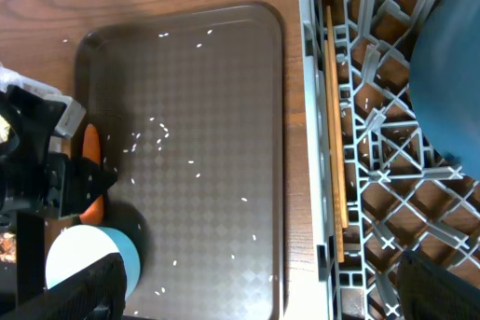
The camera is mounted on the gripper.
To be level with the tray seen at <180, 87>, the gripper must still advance 13 in.
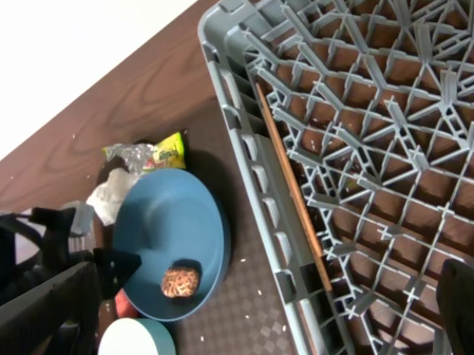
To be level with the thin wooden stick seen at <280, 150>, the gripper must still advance 13 in.
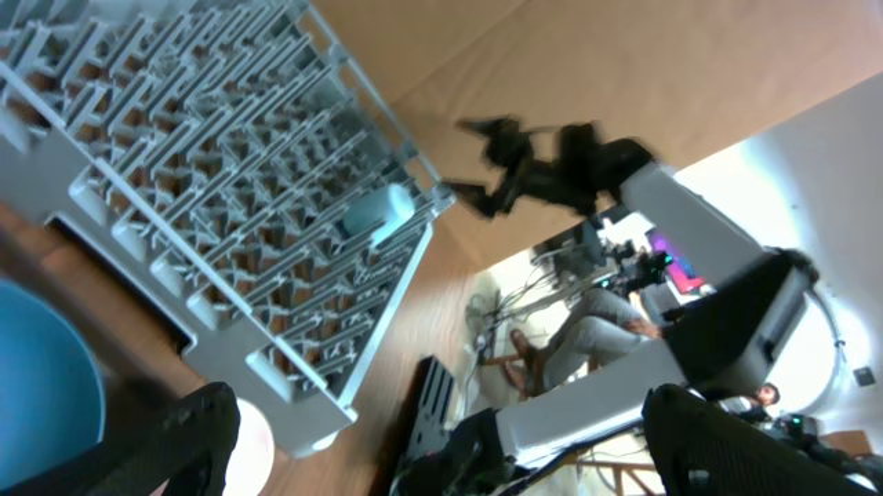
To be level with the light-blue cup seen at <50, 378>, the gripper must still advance 6 in.
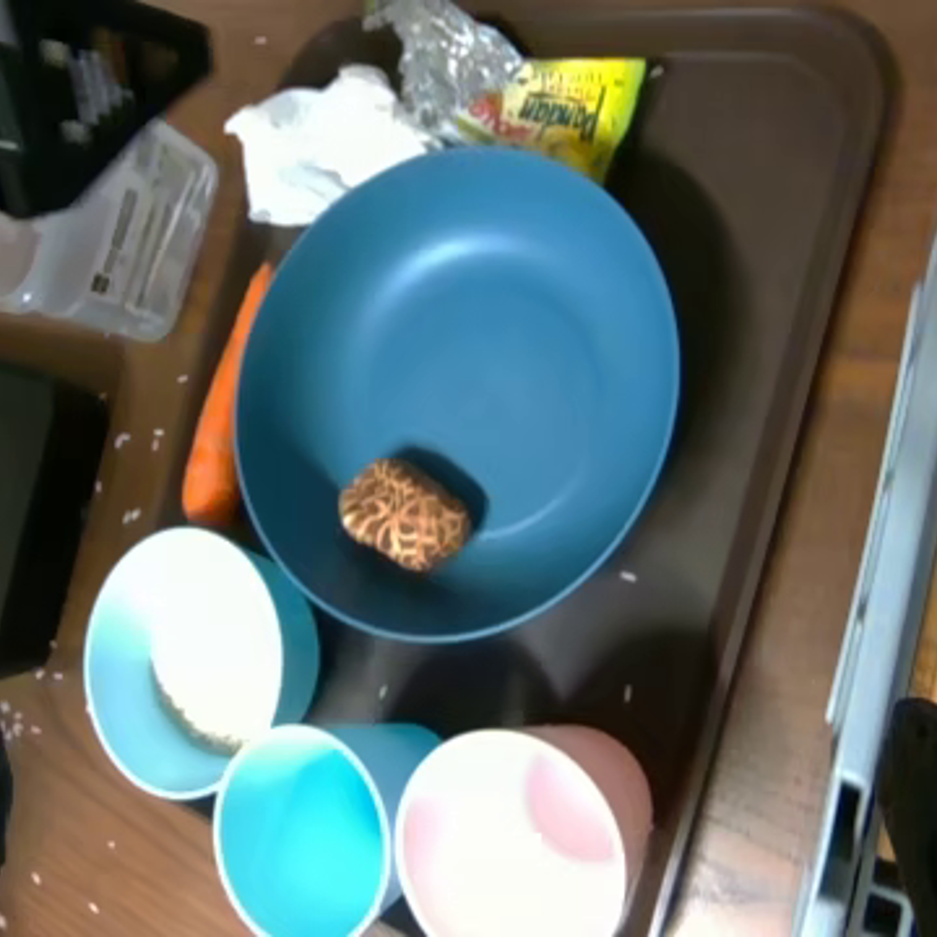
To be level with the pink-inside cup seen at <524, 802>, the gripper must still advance 5 in.
